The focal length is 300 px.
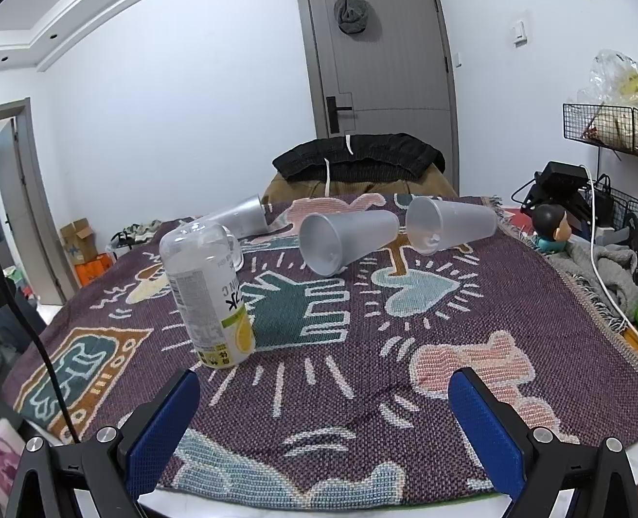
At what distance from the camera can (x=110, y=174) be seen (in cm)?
188.7

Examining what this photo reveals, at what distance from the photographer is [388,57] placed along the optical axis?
1.49 meters

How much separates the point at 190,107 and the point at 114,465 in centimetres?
211.4

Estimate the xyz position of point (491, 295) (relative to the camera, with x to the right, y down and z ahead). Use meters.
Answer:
(0.204, 0.039, 0.310)

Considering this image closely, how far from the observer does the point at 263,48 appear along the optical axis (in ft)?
4.96

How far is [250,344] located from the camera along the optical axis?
27.8 cm

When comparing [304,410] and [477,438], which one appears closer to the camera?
[477,438]

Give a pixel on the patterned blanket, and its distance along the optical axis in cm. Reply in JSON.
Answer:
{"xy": [415, 320], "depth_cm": 29.4}

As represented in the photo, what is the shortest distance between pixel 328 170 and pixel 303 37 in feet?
4.19

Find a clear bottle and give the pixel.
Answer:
(211, 291)

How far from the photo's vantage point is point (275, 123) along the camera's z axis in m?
1.73

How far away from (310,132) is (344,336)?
5.566 ft

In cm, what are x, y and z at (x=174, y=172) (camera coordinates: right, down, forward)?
(-101.0, -62.9, 188.2)

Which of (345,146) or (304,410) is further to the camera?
(345,146)

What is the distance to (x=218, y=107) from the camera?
5.533 ft

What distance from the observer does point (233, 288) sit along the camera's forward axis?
10.03 inches

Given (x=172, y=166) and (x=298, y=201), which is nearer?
(x=298, y=201)

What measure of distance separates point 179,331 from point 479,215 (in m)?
0.47

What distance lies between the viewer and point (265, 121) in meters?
1.72
